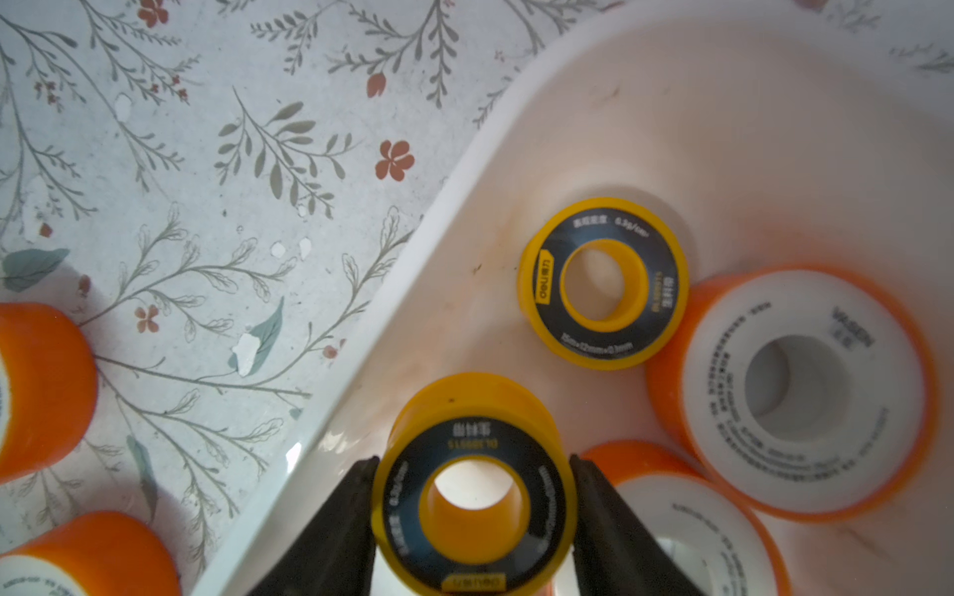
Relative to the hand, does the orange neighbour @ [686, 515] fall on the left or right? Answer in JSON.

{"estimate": "right"}

